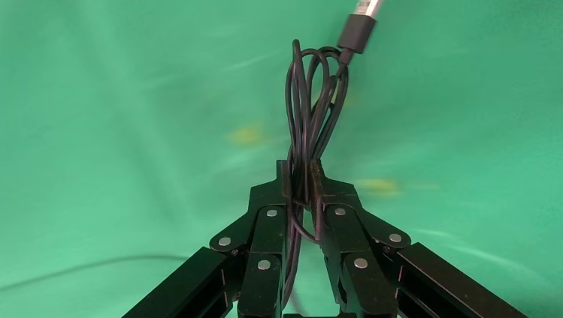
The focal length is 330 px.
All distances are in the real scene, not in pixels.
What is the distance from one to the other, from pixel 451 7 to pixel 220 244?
0.203 metres

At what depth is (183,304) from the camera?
77 mm

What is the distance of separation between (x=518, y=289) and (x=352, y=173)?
13.2 cm

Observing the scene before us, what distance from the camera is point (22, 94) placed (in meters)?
0.207

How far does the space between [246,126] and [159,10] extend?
95 mm

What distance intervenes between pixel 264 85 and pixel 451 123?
0.125 m

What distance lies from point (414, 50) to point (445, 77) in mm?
27

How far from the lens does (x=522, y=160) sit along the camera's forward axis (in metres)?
0.215

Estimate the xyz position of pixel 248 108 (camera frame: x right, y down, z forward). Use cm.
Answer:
(-2.1, -3.2, 21.2)

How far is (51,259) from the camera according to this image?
202 millimetres

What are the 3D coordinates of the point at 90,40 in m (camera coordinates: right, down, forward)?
(-0.123, -0.076, 0.211)

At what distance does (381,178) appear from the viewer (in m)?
0.212

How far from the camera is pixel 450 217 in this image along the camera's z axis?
21.2cm

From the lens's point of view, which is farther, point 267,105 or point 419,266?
point 267,105

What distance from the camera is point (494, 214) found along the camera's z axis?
0.213m

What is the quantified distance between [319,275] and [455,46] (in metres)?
0.173

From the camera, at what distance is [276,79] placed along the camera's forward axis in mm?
213

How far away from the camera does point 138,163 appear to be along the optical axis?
0.207 metres

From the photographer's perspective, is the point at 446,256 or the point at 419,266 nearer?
the point at 419,266

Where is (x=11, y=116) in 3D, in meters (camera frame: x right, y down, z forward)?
(-0.172, -0.027, 0.206)
